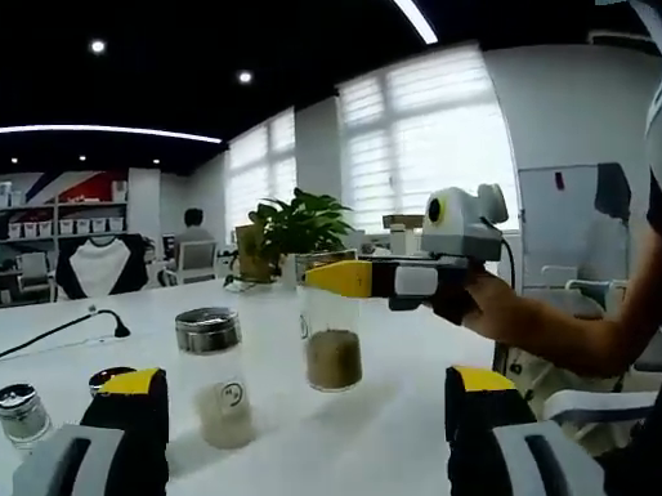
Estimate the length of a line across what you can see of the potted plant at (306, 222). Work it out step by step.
Real span ≈ 34.0 cm
Opposite edges: (260, 255), (337, 201)
Apparent span = √((337 - 260)² + (255 - 201)²) = 94 px
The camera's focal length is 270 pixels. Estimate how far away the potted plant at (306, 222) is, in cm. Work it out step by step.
Distance from the camera = focal length × real span / apparent span = 270 × 34.0 / 94 = 97.7 cm
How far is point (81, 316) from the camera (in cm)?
55.5
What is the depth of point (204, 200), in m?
4.830
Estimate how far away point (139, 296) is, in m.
0.871
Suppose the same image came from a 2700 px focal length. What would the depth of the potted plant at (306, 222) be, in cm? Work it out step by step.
Distance from the camera = focal length × real span / apparent span = 2700 × 34.0 / 94 = 976.6 cm
